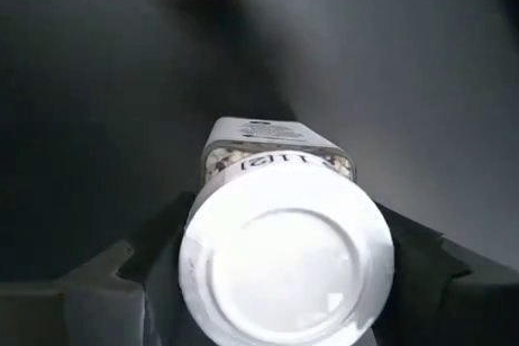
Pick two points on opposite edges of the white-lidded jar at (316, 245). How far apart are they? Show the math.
Physical size ≈ 4.4 cm
Endpoints: (183, 237), (392, 251)
Apparent size = √((392 - 183)² + (251 - 237)²) = 209 px
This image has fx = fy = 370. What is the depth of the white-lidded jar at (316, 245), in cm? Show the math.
Depth = focal length × physical size / apparent size = 370 × 4.4 / 209 = 7.8 cm
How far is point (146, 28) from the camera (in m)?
0.18
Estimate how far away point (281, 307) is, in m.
0.08
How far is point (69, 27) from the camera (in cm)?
17.7
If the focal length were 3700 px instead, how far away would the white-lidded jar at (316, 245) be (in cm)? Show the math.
Depth = focal length × physical size / apparent size = 3700 × 4.4 / 209 = 77.9 cm
